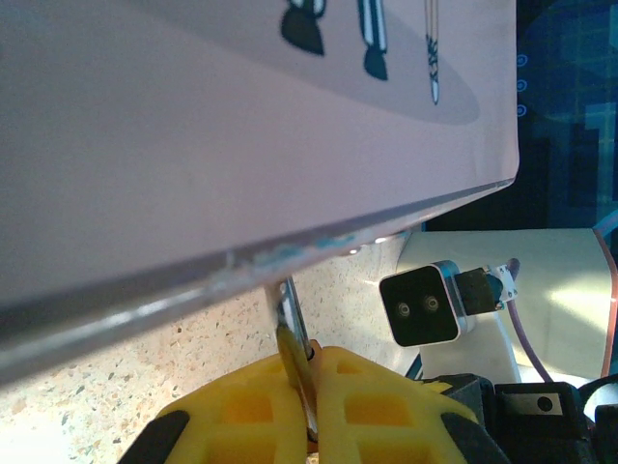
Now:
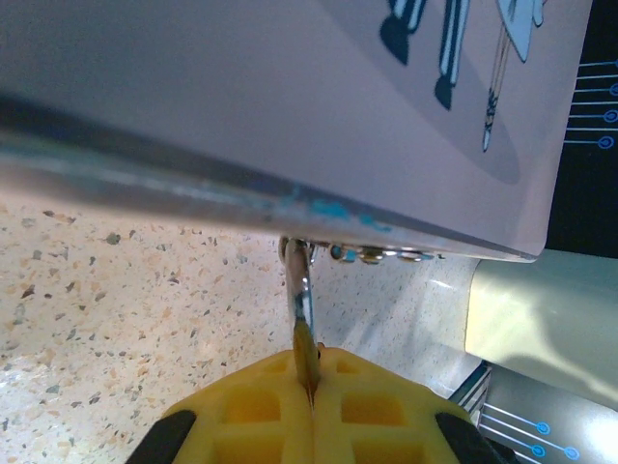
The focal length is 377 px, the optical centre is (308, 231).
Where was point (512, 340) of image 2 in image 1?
hidden
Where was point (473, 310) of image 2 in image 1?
hidden
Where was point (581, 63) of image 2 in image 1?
hidden
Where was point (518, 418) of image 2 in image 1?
hidden
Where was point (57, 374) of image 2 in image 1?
out of view
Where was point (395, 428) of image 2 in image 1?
on the gripper
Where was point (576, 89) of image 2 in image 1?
hidden
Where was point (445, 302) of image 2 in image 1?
[373, 301]
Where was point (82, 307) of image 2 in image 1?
out of view
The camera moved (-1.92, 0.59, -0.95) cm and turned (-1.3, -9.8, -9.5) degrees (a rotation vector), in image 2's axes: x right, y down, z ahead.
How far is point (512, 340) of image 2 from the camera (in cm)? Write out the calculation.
In image 1: hidden, so can't triangulate
Estimated depth ≈ 40.7 cm
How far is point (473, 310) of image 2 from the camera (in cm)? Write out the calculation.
In image 1: hidden, so can't triangulate
Estimated depth ≈ 42.7 cm
